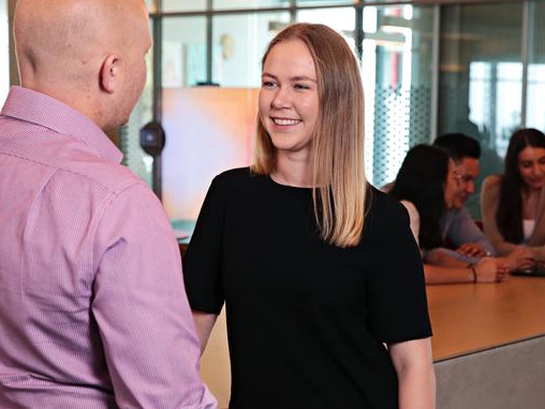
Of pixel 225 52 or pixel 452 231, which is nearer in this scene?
pixel 452 231

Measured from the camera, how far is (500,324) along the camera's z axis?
3.34m

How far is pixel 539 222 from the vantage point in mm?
5348

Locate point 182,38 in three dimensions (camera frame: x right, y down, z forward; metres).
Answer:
(-0.95, -1.76, 11.09)

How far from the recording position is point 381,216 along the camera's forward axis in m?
1.92

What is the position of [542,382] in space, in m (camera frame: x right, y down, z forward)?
(0.84, 0.56, 3.23)

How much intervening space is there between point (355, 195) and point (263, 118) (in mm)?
243

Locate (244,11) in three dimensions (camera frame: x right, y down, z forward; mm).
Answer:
(-288, -1958, 10583)

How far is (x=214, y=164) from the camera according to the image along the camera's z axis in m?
10.9

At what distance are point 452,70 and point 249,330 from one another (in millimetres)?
7511

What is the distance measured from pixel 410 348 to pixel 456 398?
1.03m

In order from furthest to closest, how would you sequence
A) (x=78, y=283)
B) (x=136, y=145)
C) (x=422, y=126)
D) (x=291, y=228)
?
(x=136, y=145) > (x=422, y=126) > (x=291, y=228) > (x=78, y=283)

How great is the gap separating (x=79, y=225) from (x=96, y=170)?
8 centimetres

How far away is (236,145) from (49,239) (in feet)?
30.9

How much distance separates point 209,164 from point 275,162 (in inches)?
349

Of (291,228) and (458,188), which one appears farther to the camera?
(458,188)

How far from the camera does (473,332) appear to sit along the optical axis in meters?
3.20

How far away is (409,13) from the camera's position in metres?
9.47

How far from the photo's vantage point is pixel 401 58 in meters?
9.45

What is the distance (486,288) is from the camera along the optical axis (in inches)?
165

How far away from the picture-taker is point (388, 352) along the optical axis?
6.46 ft

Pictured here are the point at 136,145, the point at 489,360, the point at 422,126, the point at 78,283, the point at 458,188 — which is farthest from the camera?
the point at 136,145
